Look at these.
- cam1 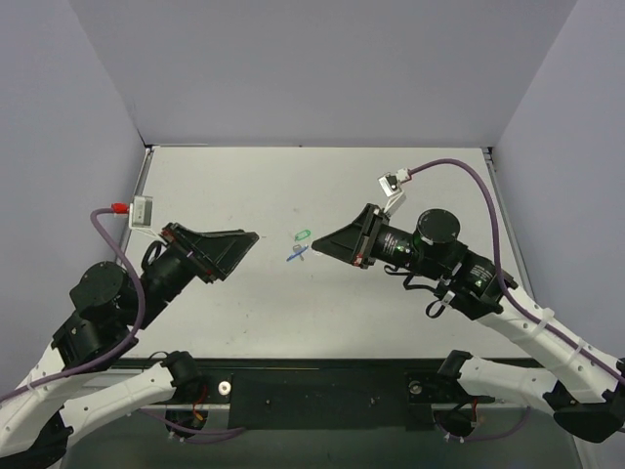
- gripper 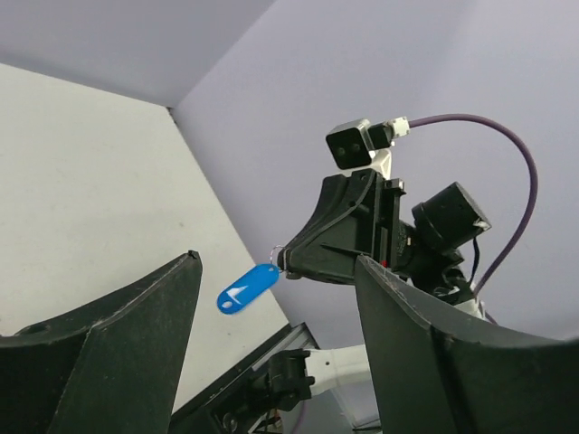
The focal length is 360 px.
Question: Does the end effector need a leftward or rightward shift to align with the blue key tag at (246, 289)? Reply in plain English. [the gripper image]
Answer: The blue key tag at (246, 289)? left.

